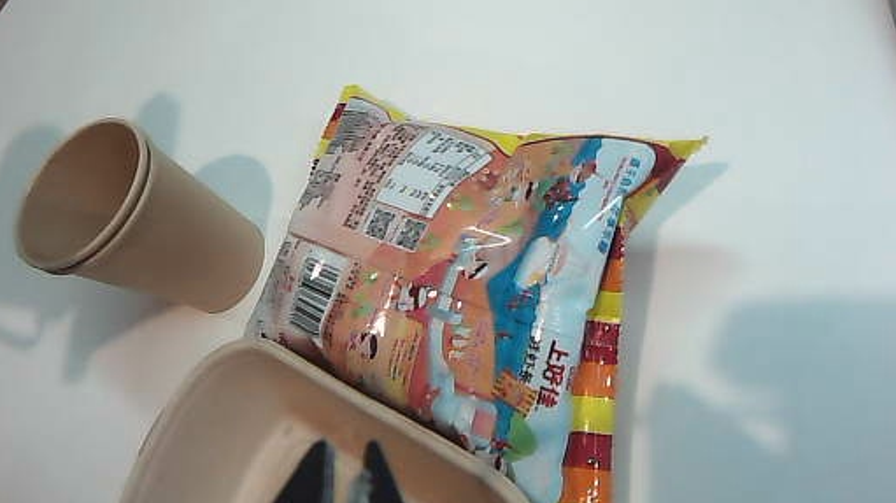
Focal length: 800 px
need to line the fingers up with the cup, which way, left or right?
left
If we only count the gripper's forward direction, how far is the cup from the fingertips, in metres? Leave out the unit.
0.266
